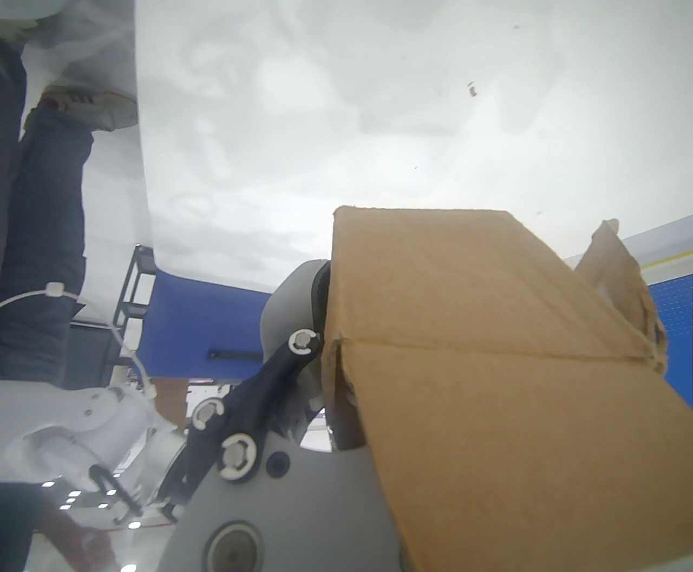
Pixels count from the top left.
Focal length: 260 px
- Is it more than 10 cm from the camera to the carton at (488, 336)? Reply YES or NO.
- NO
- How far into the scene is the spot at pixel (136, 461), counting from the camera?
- 25.6 cm
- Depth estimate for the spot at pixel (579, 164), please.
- 23.6 cm
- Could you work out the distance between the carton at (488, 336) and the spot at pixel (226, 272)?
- 49.2 cm
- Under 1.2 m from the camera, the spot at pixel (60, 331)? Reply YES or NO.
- YES
